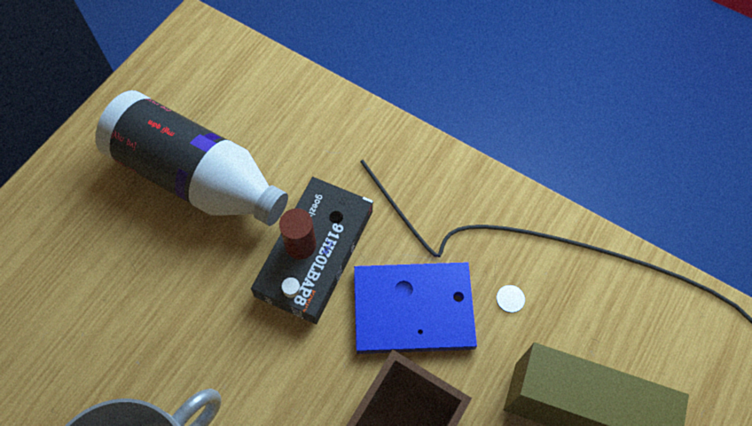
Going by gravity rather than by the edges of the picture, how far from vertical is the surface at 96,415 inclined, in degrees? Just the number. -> 1
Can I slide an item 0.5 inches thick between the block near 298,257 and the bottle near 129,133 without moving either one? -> nope
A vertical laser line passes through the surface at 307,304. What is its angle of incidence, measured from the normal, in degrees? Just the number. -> 0
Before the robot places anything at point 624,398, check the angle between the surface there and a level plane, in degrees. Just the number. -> 0
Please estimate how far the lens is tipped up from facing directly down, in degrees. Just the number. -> 25
